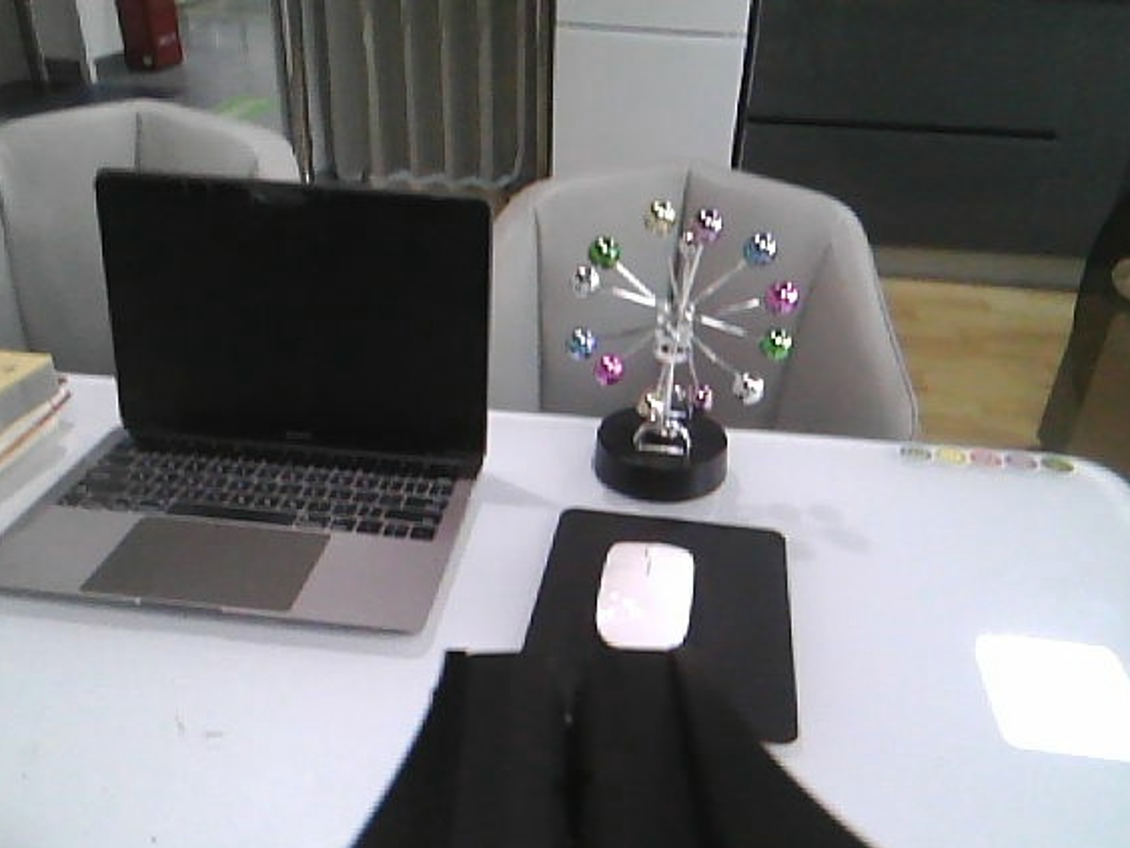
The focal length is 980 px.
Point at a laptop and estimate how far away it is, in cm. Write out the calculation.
Location: (289, 466)
Edge pixels: (211, 610), (255, 181)
Span in pixels = sqrt((255 - 211)**2 + (610 - 181)**2) = 431 px
Real span ~ 31.0 cm
Distance from the camera = focal length * real span / span in pixels = 980 * 31.0 / 431 = 70.5 cm
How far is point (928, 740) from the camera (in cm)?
55.2
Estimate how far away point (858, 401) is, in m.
0.879
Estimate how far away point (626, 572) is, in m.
0.632
